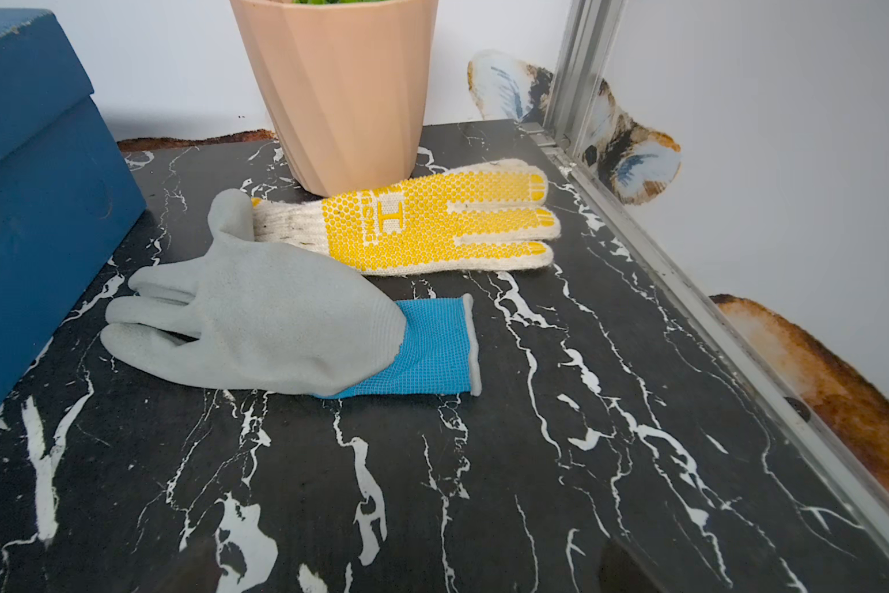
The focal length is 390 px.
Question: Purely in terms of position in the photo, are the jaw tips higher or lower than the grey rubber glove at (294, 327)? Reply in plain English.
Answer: The jaw tips are lower in the photo.

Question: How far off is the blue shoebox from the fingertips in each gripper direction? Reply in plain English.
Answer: Along the gripper's own axes, the blue shoebox is offset from the fingertips by 211mm to the left, 56mm up and 144mm forward.

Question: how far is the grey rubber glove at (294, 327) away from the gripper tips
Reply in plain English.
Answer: Measured from the fingertips, the grey rubber glove is 134mm away.

